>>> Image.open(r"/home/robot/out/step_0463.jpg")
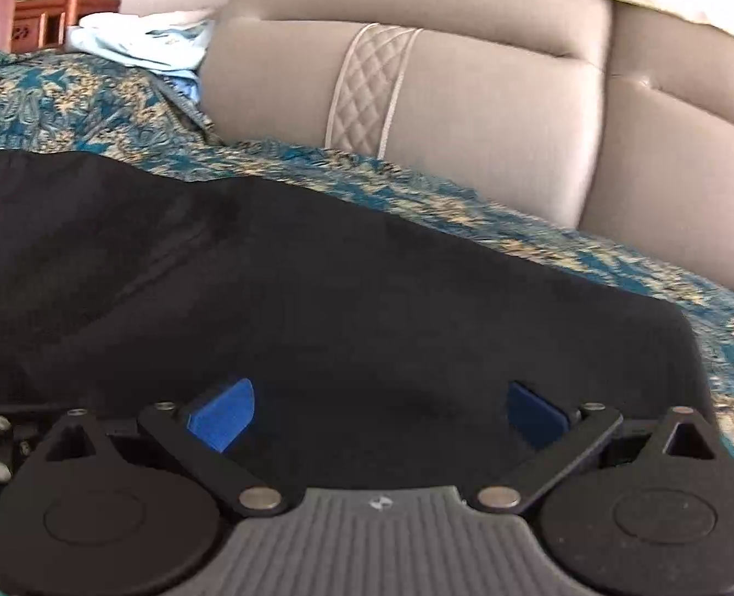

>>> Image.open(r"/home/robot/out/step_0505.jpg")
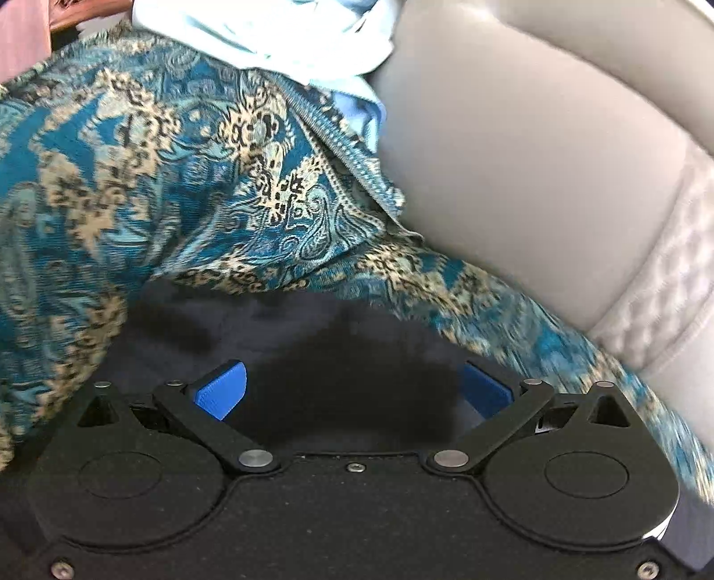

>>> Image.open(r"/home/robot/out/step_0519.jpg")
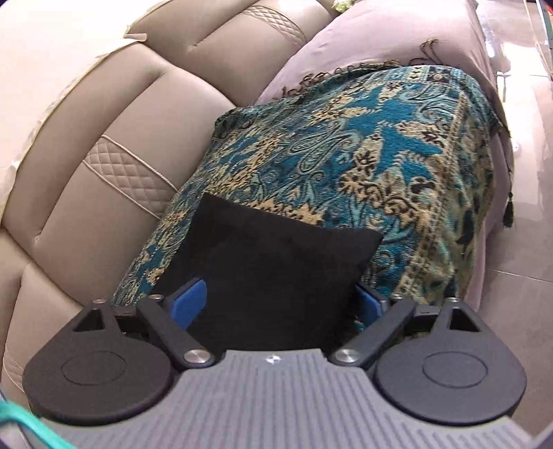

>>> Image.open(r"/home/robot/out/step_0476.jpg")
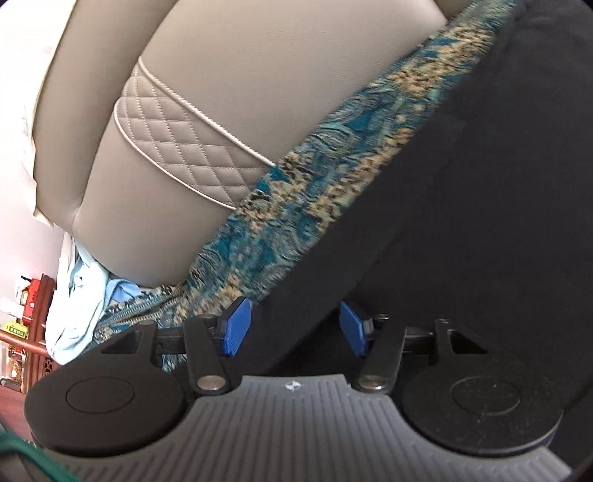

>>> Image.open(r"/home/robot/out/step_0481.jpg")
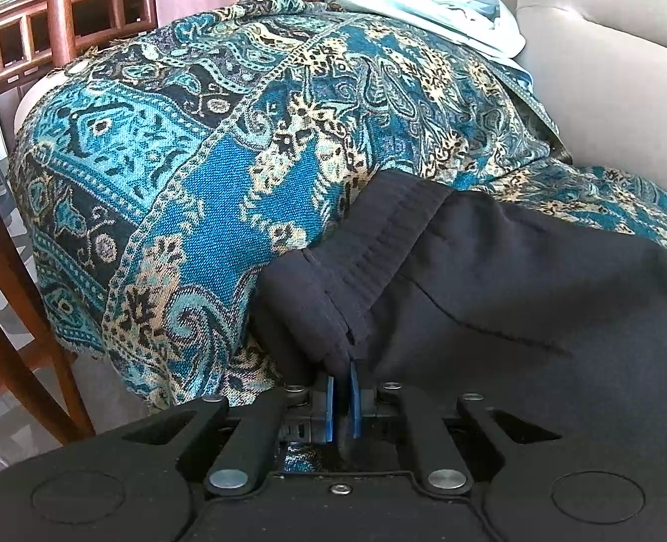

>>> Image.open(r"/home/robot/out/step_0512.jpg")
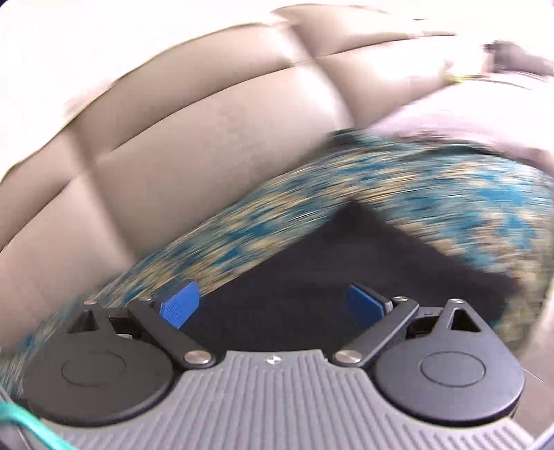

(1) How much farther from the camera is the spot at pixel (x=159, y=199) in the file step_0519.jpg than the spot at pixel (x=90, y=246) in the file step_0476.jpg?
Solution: 10.7 centimeters.
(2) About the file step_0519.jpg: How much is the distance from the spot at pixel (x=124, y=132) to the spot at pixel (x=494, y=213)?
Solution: 66.9 centimeters.
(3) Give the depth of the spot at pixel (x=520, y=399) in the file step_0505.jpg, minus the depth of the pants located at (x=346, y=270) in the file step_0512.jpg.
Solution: -14.8 centimeters.
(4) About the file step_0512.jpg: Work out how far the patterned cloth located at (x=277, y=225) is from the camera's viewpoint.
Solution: 34.6 centimeters.
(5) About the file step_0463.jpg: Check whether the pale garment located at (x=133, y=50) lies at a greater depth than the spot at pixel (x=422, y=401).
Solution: Yep.
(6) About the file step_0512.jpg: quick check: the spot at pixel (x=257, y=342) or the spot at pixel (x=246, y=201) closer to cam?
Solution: The spot at pixel (x=257, y=342).
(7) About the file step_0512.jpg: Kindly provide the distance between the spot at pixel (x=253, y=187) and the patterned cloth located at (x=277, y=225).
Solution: 23.4 centimeters.
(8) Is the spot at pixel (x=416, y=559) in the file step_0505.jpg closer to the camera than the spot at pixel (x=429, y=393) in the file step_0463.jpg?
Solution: Yep.
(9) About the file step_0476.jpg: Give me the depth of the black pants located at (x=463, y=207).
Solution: 12.9 centimeters.
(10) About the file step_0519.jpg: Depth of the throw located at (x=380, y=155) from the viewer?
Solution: 19.5 centimeters.
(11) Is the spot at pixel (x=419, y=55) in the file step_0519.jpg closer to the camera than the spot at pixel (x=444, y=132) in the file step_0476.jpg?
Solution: Nope.
